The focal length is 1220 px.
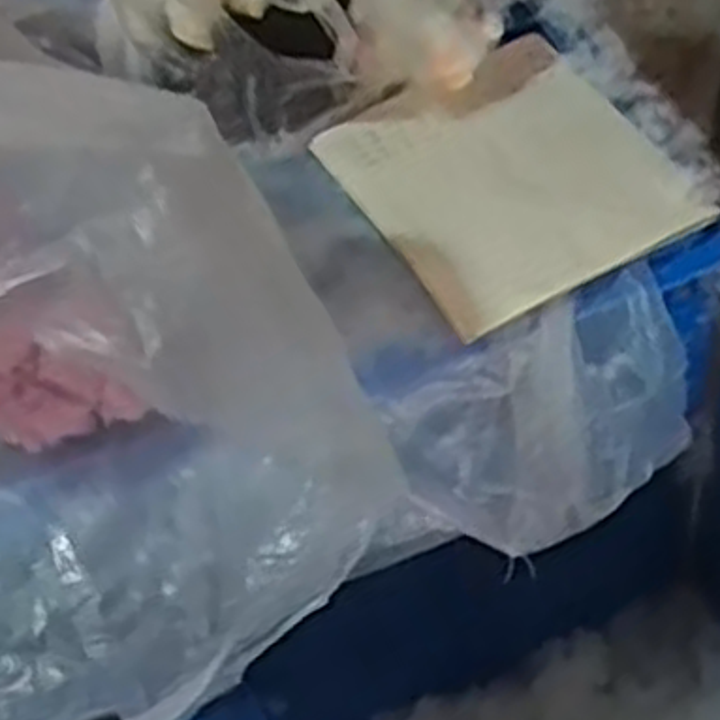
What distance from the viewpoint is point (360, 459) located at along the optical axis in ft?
1.82

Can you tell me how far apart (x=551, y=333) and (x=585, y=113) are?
143mm

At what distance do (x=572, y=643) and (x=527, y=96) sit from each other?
44.1 centimetres

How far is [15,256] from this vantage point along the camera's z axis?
50.7cm

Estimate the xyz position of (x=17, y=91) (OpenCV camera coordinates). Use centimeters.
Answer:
(-14.8, -11.7, 53.4)

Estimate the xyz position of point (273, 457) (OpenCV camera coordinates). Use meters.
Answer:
(-0.041, 0.047, 0.589)

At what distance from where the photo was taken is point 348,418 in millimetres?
560

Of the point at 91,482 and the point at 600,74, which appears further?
the point at 600,74

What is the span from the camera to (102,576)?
0.59m

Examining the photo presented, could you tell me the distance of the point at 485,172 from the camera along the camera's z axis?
0.70 metres

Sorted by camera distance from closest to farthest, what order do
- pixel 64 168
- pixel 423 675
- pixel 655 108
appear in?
pixel 64 168
pixel 655 108
pixel 423 675

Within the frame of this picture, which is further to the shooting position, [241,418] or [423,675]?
[423,675]

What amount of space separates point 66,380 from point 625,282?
0.30 meters

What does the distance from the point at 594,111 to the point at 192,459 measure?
12.02 inches

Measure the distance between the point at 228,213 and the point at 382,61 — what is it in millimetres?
243

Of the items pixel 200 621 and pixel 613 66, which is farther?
pixel 613 66

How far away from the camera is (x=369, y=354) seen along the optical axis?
65.1 centimetres

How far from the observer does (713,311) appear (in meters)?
0.69

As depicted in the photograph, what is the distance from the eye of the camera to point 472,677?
0.95 m

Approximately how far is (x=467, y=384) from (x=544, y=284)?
0.07m

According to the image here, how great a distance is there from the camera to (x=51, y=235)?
20.71 inches

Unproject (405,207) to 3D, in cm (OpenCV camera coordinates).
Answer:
(2.6, -8.6, 68.3)

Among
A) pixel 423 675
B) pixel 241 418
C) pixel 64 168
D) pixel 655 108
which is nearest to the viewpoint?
pixel 64 168
